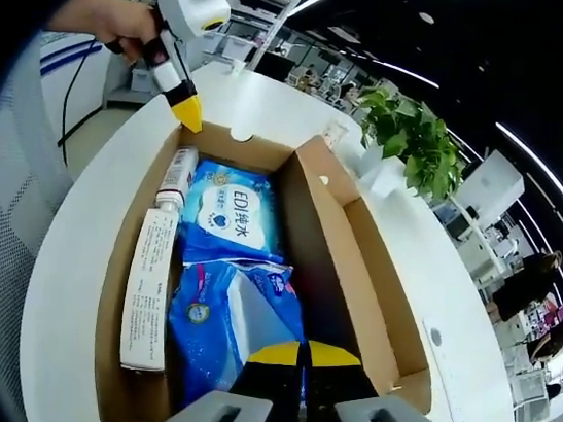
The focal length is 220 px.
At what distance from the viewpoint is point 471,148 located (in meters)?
4.04

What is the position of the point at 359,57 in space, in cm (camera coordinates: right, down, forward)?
(212.1, -471.1, 500.4)

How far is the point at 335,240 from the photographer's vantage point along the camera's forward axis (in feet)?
0.70

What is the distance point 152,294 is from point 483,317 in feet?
3.07

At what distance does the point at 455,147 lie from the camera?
0.43 meters

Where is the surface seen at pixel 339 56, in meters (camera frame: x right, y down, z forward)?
(1.532, -4.727, 5.150)

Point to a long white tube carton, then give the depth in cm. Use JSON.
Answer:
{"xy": [146, 293], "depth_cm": 10.8}

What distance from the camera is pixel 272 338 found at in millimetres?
131

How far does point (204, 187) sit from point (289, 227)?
0.11 meters

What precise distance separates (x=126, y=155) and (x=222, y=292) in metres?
0.27

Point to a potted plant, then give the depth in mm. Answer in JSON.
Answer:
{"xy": [414, 134], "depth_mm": 451}

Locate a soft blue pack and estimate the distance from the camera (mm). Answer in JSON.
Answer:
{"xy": [213, 329], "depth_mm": 130}

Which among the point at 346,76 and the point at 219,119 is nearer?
the point at 219,119

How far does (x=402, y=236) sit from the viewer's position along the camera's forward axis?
1.624 ft

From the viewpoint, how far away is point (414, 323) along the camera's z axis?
0.685 feet

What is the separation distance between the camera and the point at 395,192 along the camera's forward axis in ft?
2.37

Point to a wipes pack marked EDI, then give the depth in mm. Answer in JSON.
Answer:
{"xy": [232, 213], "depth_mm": 234}

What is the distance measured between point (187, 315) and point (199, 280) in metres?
0.03

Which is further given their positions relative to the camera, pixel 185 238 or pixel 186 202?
pixel 186 202

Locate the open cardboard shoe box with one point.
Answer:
[110, 314]

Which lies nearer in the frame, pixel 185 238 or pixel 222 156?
pixel 185 238

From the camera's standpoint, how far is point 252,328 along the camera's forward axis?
0.443 feet
